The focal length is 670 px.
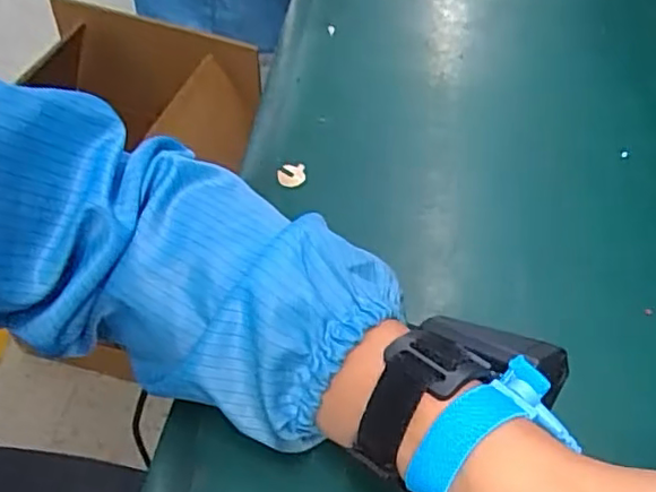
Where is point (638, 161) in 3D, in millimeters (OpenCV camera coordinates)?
(215, -59, 447)

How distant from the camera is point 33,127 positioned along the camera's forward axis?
0.980 ft

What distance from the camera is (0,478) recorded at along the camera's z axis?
506 mm

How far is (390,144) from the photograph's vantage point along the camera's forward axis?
0.476 meters

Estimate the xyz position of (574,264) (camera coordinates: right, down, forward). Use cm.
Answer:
(15.1, 1.1, 39.4)

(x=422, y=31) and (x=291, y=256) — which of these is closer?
(x=291, y=256)

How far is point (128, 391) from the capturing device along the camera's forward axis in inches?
45.40

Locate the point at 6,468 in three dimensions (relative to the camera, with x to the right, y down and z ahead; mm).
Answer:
(-232, 165, 518)

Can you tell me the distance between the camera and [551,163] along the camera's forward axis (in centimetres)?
44.8

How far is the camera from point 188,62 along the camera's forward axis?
1.010 metres

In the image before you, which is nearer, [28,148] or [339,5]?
[28,148]

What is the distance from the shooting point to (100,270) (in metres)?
0.324

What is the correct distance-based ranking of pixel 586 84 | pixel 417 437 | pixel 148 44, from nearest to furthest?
pixel 417 437 < pixel 586 84 < pixel 148 44

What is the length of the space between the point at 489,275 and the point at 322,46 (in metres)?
0.250

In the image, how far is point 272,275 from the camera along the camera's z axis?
0.286 meters

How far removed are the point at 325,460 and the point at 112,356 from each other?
0.906m

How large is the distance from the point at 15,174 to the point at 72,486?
314mm

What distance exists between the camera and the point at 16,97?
0.290 meters

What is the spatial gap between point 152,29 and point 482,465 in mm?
907

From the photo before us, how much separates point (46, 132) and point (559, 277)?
277mm

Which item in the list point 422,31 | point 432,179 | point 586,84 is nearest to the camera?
point 432,179

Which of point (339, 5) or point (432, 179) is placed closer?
point (432, 179)
